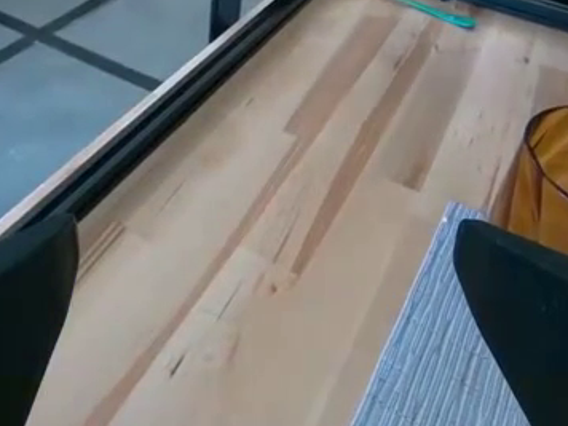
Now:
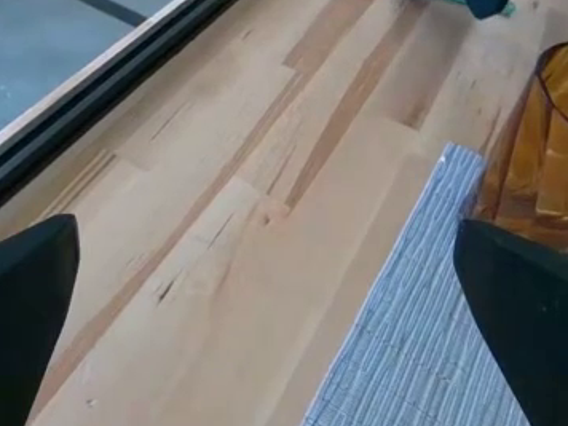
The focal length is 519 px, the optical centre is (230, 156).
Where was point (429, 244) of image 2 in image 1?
[437, 308]
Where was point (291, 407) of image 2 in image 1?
out of view
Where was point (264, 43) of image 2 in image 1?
[265, 111]
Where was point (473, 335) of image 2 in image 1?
[486, 401]
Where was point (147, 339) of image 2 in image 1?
[159, 416]
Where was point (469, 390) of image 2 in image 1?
out of view
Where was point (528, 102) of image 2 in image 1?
[520, 169]
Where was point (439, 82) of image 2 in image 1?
[437, 141]
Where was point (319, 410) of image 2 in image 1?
out of view
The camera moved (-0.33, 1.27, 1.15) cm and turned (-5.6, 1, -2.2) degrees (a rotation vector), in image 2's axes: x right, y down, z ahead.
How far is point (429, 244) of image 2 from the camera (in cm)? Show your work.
Same point in image 1: (437, 308)
Lens distortion: small
Without the rotation = (437, 308) rotated by (5.6, -1, 2.2) degrees = (417, 261)
Parallax in y = 261 - 244 = 17 px
Pixels from centre = 261 - 156 = 105 px
Depth = (focal length × move down - pixels from centre × move ahead) / parallax = (519 × 1.27 - 105 × 1.15) / 17 = (659.13 - 120.75) / 17 = 538.38 / 17 = 31.7 cm
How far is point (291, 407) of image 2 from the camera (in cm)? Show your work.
Same point in image 1: out of view, so can't triangulate
Depth ≈ 25.0 cm
